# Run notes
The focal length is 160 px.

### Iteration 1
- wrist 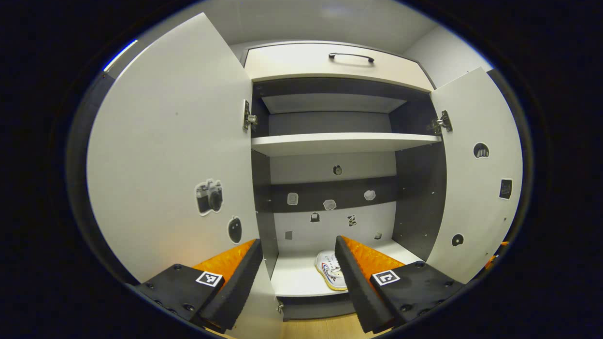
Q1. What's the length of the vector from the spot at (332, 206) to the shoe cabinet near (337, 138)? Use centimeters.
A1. 32.5 cm

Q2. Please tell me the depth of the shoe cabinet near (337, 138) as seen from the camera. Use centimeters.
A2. 29.6 cm

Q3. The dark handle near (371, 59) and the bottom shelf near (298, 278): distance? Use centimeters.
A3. 72.7 cm


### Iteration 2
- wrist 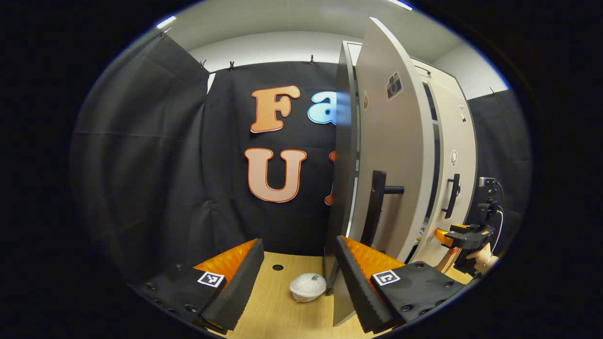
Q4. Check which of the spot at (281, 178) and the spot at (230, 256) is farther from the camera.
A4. The spot at (281, 178)

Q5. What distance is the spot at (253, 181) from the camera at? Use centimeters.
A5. 78.6 cm

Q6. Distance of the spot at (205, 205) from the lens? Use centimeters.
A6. 71.8 cm

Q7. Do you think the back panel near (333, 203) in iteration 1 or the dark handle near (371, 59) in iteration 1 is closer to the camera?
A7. The dark handle

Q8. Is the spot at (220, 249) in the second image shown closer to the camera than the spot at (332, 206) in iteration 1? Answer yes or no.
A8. No

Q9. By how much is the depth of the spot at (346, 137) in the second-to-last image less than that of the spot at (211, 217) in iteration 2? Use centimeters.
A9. 44.4 cm

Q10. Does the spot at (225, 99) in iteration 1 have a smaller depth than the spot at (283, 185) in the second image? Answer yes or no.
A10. Yes

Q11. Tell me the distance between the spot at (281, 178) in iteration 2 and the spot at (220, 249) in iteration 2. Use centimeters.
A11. 66.1 cm

